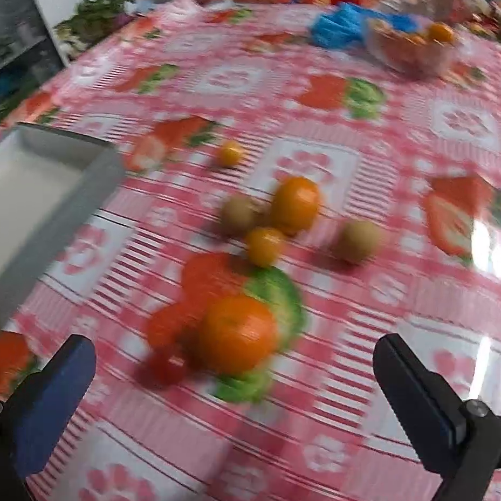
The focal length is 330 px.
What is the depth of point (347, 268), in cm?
18.3
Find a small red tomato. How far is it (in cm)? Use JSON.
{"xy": [167, 368], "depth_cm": 15.4}
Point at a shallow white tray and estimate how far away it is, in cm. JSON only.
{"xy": [6, 221], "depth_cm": 26.8}
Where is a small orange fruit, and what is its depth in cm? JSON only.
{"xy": [296, 199], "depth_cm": 18.3}
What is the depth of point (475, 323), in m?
0.145
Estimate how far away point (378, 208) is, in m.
0.203
